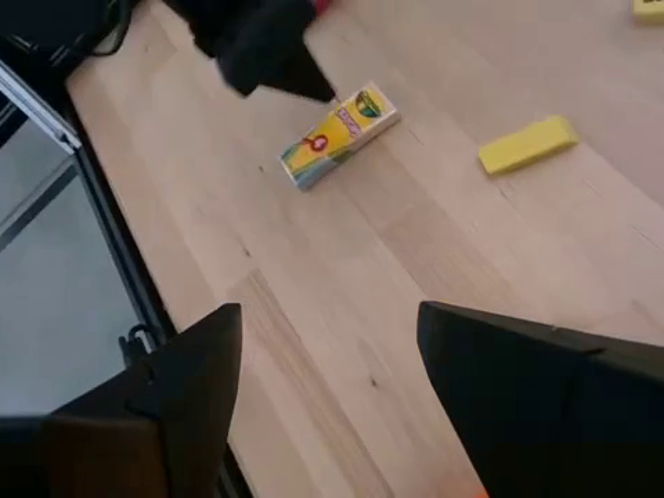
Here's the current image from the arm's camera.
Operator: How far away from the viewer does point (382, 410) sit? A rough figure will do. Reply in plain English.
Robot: It's about 305 millimeters away.
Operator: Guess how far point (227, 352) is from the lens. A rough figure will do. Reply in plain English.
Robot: The camera is 86 millimeters from point (227, 352).
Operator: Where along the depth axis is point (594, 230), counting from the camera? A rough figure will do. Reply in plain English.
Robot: It's roughly 287 millimeters from the lens.
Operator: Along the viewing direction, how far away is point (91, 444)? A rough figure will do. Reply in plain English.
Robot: Estimated at 39 millimeters.
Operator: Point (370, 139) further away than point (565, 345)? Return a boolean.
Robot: True
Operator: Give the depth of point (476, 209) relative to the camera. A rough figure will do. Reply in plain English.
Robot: Maybe 314 millimeters.
